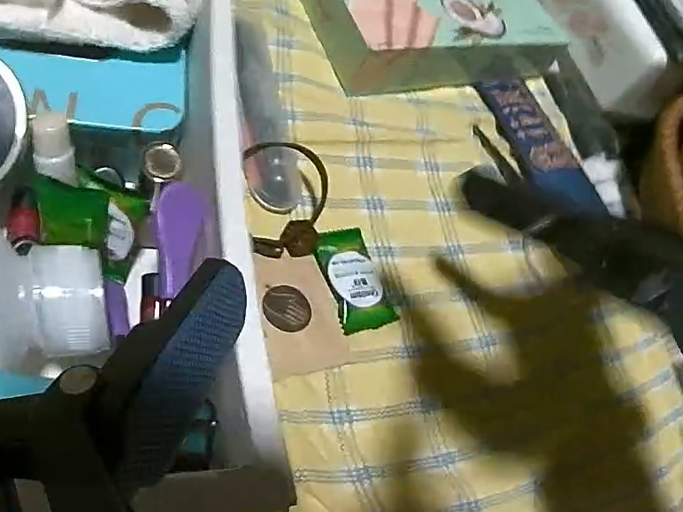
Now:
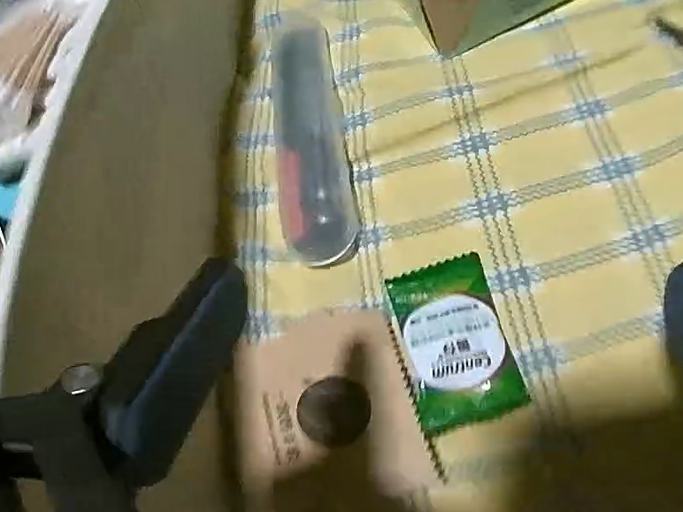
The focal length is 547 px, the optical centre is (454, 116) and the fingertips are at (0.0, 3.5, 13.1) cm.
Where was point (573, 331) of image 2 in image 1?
[416, 289]
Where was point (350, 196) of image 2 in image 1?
[290, 169]
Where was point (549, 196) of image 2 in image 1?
[407, 210]
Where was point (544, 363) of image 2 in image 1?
[403, 303]
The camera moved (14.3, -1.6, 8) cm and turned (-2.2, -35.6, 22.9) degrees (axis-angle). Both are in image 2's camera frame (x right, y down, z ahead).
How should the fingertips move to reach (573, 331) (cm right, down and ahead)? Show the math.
Match in image 1: (416, 289)
Lens distortion: large, but it mostly cancels out here
Without the rotation = (416, 289) rotated by (2.2, 35.6, -22.9) degrees = (868, 224)
Disparity in x = 868 - 573 = 295 px
Pixels from centre = 868 - 454 = 414 px
Depth = (focal length * move right - pixels from centre * move ahead) / disparity = (547 * 14.3 - 414 * 8) / 295 = (7822.1 - 3312) / 295 = 4510.1 / 295 = 15.3 cm
Right of the camera ~ 3.6 cm
Down from the camera ~ 6.5 cm
Offset = (right, down, depth) - fingertips = (3.6, 6.5, 15.3) - (0.0, 3.5, 13.1) = (3.6, 3.0, 2.2) cm
Would the fingertips close on that exact spot? no
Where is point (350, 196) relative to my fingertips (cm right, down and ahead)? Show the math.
Match in image 1: (290, 169)
Lens distortion: small
Without the rotation = (290, 169) rotated by (2.2, 35.6, -22.9) degrees = (663, 139)
Disparity in x = 663 - 350 = 313 px
Pixels from centre = 663 - 454 = 209 px
Depth = (focal length * move right - pixels from centre * move ahead) / disparity = (547 * 14.3 - 209 * 8) / 313 = (7822.1 - 1672) / 313 = 6150.1 / 313 = 19.6 cm
Right of the camera ~ -3.8 cm
Down from the camera ~ 3.0 cm
Offset = (right, down, depth) - fingertips = (-3.8, 3.0, 19.6) - (0.0, 3.5, 13.1) = (-3.8, -0.5, 6.5) cm
Would the fingertips close on that exact spot? no
